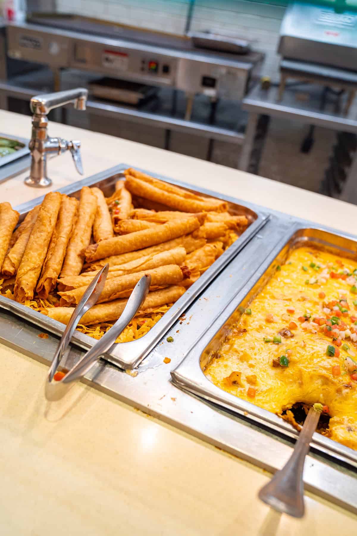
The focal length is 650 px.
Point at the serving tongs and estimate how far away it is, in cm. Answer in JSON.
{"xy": [103, 343], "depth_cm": 77.0}
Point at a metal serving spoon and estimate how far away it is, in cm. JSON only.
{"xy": [292, 474], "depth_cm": 66.9}
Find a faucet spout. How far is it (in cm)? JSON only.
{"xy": [42, 136], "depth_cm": 115.0}
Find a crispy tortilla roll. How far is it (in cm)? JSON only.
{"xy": [116, 308], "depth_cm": 88.9}
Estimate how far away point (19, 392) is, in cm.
75.7
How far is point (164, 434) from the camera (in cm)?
73.9
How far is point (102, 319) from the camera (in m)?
0.87
